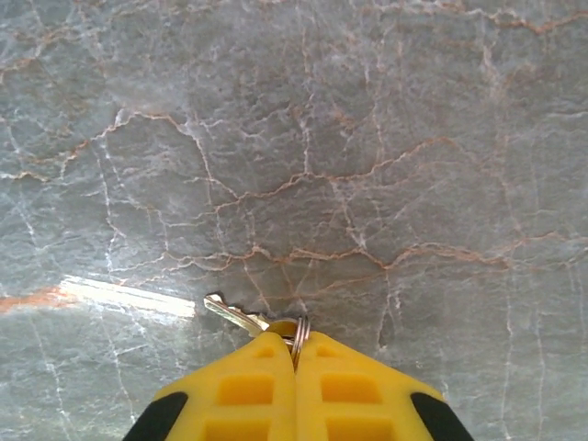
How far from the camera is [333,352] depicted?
0.08 meters

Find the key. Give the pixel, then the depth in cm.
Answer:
[231, 315], 9.4 cm

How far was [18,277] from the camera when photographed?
9.1cm

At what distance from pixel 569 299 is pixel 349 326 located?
5.8 cm

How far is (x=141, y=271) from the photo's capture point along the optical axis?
0.09 metres

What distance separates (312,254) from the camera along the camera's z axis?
0.09 metres

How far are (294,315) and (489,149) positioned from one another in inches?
2.47

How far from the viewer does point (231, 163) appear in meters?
0.09

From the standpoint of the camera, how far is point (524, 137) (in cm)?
8.3

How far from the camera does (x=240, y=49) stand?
0.08 m

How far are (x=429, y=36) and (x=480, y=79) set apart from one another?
0.01m

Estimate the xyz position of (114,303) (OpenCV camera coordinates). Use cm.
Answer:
(-4.8, 2.2, 9.3)

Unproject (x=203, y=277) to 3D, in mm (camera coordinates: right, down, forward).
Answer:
(-24, 15, 91)

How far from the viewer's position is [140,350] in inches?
3.78

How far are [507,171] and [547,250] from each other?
2.4 cm
